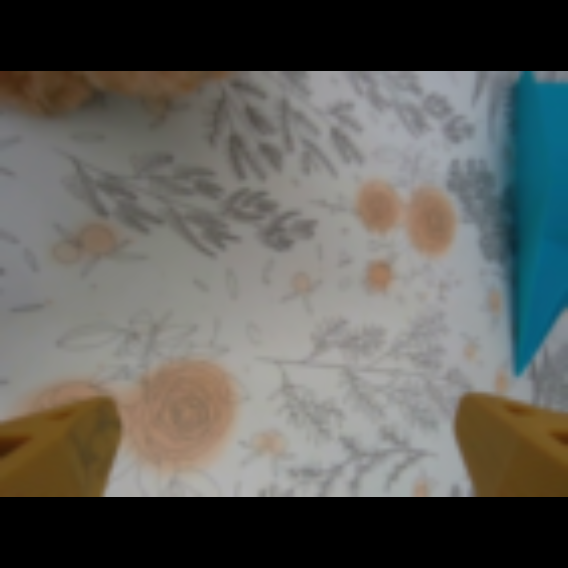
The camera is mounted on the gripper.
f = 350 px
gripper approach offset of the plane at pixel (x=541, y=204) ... 15 cm.
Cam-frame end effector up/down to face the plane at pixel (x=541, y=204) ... Up.
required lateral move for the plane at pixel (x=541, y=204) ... Right.
